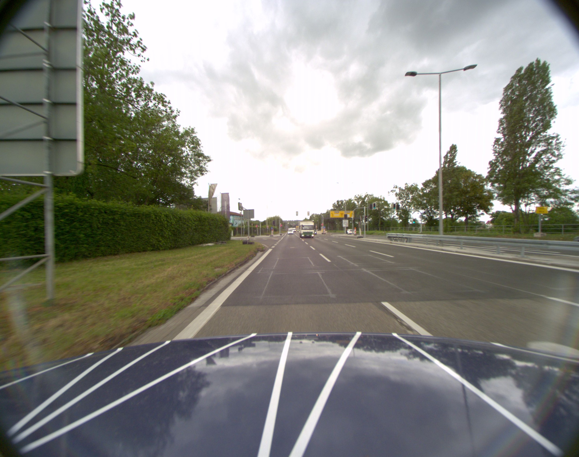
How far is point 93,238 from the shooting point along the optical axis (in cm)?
910

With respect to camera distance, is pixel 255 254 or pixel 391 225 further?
pixel 391 225

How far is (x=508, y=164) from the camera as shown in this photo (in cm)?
2438

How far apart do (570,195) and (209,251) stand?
147ft

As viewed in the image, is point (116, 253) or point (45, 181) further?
point (116, 253)

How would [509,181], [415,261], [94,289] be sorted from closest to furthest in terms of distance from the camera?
1. [94,289]
2. [415,261]
3. [509,181]

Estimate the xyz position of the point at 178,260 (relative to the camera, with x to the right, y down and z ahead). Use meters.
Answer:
(-5.44, 1.44, 9.86)

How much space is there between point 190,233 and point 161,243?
147 inches

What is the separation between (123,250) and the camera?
35.2 ft

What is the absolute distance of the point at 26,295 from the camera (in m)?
4.61

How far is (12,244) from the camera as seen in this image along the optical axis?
7037 millimetres

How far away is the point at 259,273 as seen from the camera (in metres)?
7.97

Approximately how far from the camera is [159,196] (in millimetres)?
27140

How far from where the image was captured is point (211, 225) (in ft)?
67.4

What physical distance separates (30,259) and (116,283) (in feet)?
15.5

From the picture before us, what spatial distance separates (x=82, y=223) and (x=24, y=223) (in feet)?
5.39

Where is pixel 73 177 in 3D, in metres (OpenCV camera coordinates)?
(-3.92, -0.97, 3.67)

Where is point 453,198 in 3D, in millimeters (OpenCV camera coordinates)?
(28672, -5736, 35897)

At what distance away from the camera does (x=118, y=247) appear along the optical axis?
1041 cm

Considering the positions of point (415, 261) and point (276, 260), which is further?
point (276, 260)

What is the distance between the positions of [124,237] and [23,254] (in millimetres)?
3710

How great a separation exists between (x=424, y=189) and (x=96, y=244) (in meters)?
53.8

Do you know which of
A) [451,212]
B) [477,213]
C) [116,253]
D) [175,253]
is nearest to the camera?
[116,253]
